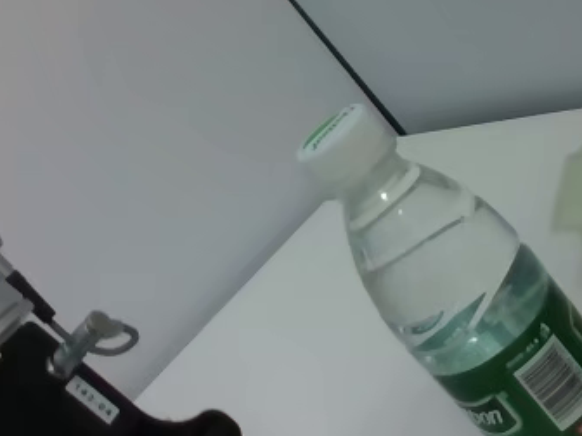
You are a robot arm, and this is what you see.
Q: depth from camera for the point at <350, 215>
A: 14.9 inches
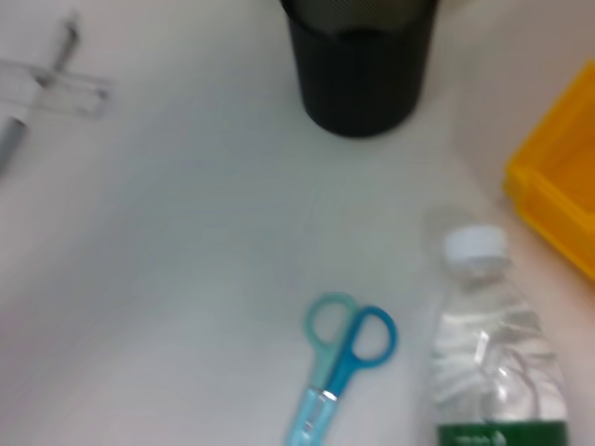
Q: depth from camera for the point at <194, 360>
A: 12.6 inches
